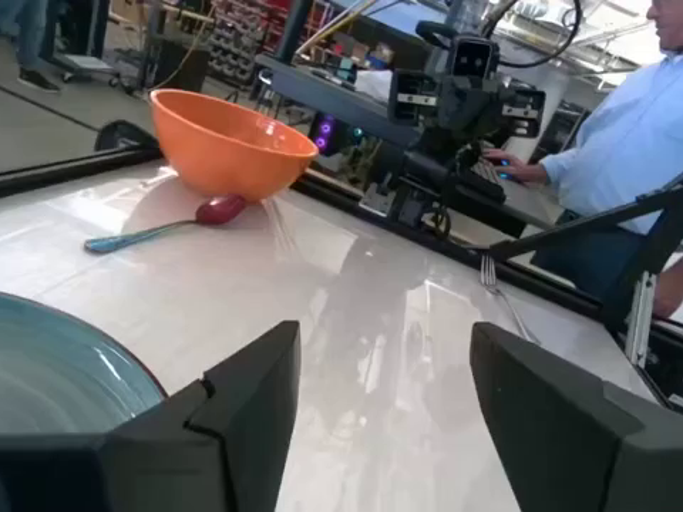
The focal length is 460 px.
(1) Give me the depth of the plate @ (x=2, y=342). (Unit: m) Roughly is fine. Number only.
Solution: 0.24
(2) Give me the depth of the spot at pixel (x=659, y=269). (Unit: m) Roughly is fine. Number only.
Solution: 0.68
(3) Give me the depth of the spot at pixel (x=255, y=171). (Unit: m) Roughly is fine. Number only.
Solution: 0.52
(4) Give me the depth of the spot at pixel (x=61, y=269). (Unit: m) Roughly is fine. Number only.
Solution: 0.31
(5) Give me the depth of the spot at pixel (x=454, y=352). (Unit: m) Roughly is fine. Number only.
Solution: 0.40
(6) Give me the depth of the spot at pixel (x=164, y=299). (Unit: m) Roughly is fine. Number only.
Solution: 0.32
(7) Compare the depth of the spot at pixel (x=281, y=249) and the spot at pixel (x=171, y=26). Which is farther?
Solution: spot at pixel (x=171, y=26)
